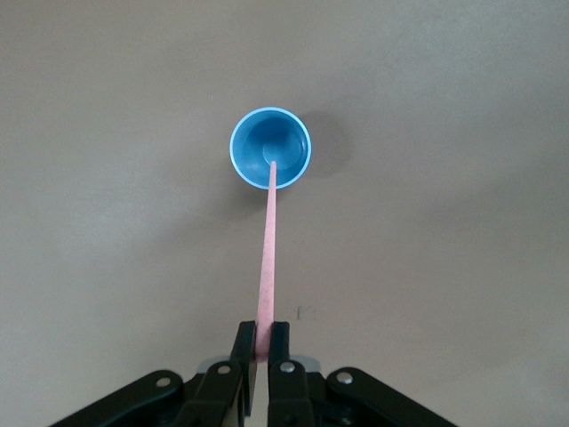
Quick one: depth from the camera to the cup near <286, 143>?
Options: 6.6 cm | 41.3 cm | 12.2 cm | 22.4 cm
41.3 cm
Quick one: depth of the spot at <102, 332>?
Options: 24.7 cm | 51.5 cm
51.5 cm
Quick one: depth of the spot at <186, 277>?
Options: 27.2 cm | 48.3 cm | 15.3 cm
48.3 cm
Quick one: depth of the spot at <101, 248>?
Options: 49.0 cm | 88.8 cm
49.0 cm
